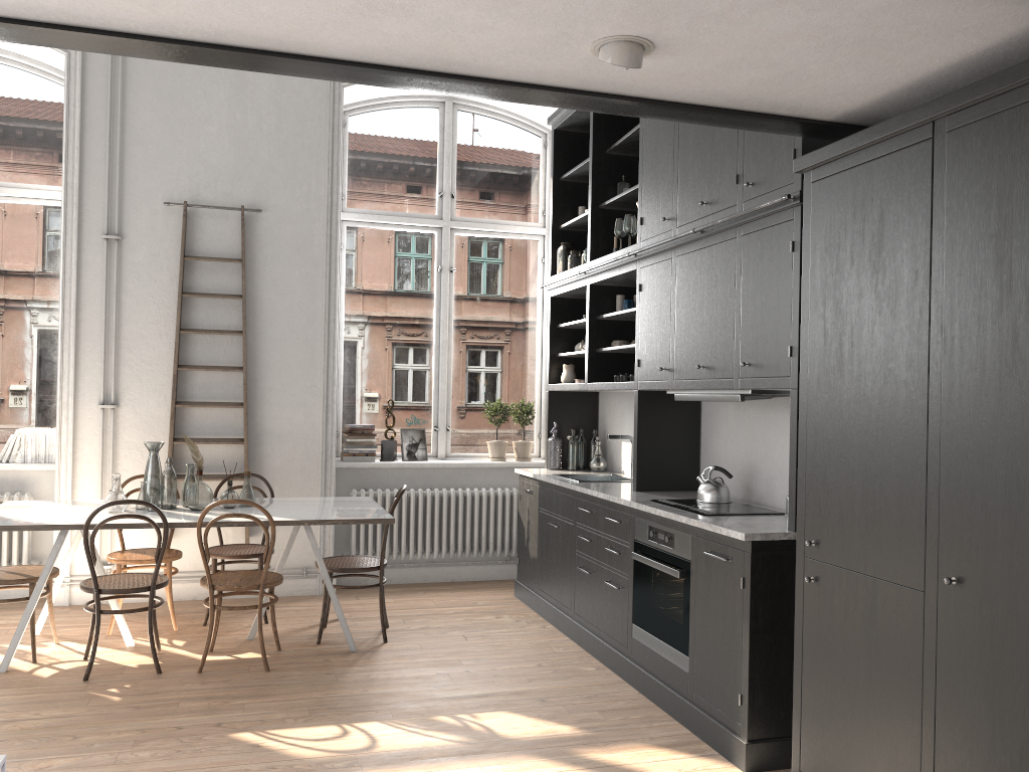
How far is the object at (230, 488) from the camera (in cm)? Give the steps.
Opposite edges: (223, 459), (223, 500)
True size ≈ 24.1 cm
Size in the image = 500 - 459 = 41 px
Focal length ≈ 890 px
Depth = focal length * true size / size in the image = 890 * 24.1 / 41 = 523.1 cm
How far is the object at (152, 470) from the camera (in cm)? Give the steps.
Opposite edges: (155, 441), (150, 502)
True size ≈ 36.9 cm
Size in the image = sqrt((155 - 150)^2 + (502 - 441)^2) = 61 px
Depth = focal length * true size / size in the image = 890 * 36.9 / 61 = 538.4 cm
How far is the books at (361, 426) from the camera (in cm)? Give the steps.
Opposite edges: (343, 427), (375, 427)
True size ≈ 24.7 cm
Size in the image = 375 - 343 = 32 px
Depth = focal length * true size / size in the image = 890 * 24.7 / 32 = 687.0 cm
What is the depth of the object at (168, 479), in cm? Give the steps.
Opposite edges: (171, 456), (168, 509)
True size ≈ 30.7 cm
Size in the image = sqrt((171 - 168)^2 + (509 - 456)^2) = 53 px
Depth = focal length * true size / size in the image = 890 * 30.7 / 53 = 515.5 cm
